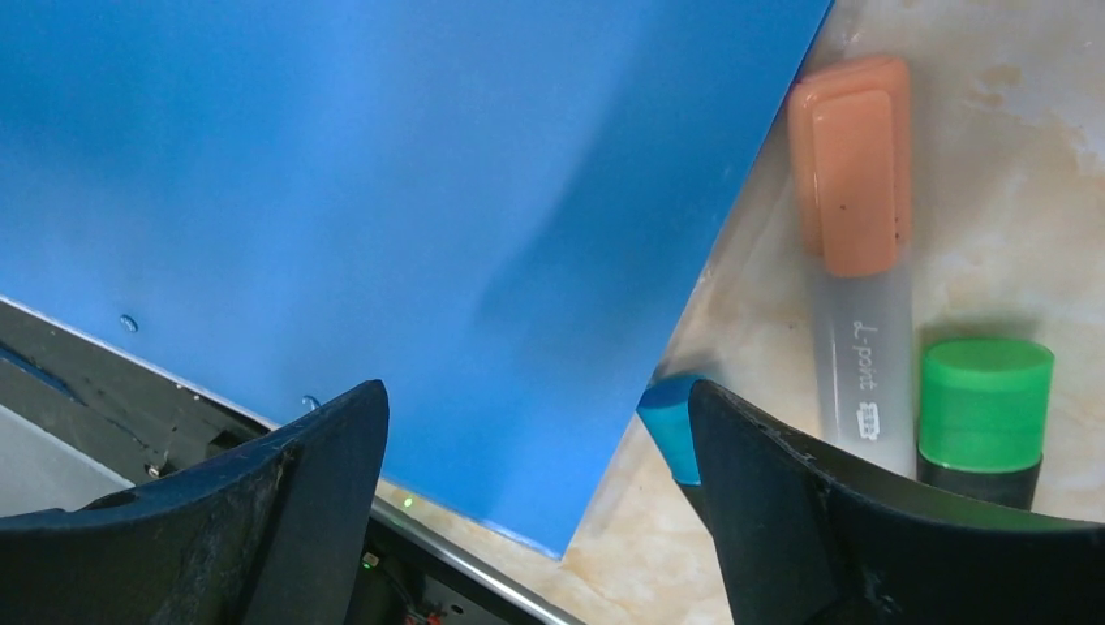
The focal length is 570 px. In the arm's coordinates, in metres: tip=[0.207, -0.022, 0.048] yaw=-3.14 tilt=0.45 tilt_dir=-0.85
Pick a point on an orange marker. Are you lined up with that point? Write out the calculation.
Orange marker: pixel (850, 100)
Where the gripper would land: (571, 330)
Gap right in the picture: about 0.060 m
Gap up in the picture: about 0.074 m
Picture right, in the arm's axes = (cos(yaw), sin(yaw)) = (cos(-3.14), sin(-3.14)) = (-1.000, -0.002)
Picture up, in the arm's axes = (-sin(yaw), cos(yaw)) = (0.002, -1.000)
Move = gap right * picture right + gap up * picture up = 0.060 * (-1.000, -0.002) + 0.074 * (0.002, -1.000) = (-0.060, -0.074) m
New position = tip + move = (0.207, -0.022) + (-0.060, -0.074) = (0.147, -0.096) m
Length of the move = sqrt((-0.060)^2 + (-0.074)^2) = 0.095 m
Lined up (within 0.02 m)? 0.095 >= 0.02, so no
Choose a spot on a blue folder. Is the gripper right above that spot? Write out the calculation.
Blue folder: pixel (400, 192)
Where the gripper would land: (571, 330)
Gap right in the picture: about -0.055 m
Gap up in the picture: about 0.038 m
Picture right, in the arm's axes = (cos(yaw), sin(yaw)) = (cos(-3.14), sin(-3.14)) = (-1.000, -0.002)
Picture up, in the arm's axes = (-sin(yaw), cos(yaw)) = (0.002, -1.000)
Move = gap right * picture right + gap up * picture up = -0.055 * (-1.000, -0.002) + 0.038 * (0.002, -1.000) = (0.055, -0.038) m
New position = tip + move = (0.207, -0.022) + (0.055, -0.038) = (0.262, -0.060) m
Length of the move = sqrt(0.055^2 + (-0.038)^2) = 0.067 m
Lined up (within 0.02 m)? 0.067 >= 0.02, so no
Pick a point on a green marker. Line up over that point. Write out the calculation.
Green marker: pixel (984, 374)
Where the gripper would land: (571, 330)
Gap right in the picture: about 0.106 m
Gap up in the picture: about 0.014 m (measured in the arm's xy plane; from this camera angle, the point appears below the landing spot)
Picture right, in the arm's axes = (cos(yaw), sin(yaw)) = (cos(-3.14), sin(-3.14)) = (-1.000, -0.002)
Picture up, in the arm's axes = (-sin(yaw), cos(yaw)) = (0.002, -1.000)
Move = gap right * picture right + gap up * picture up = 0.106 * (-1.000, -0.002) + 0.014 * (0.002, -1.000) = (-0.106, -0.014) m
New position = tip + move = (0.207, -0.022) + (-0.106, -0.014) = (0.101, -0.036) m
Length of the move = sqrt((-0.106)^2 + (-0.014)^2) = 0.107 m
Lined up already (within 0.02 m)? 0.107 >= 0.02, so no
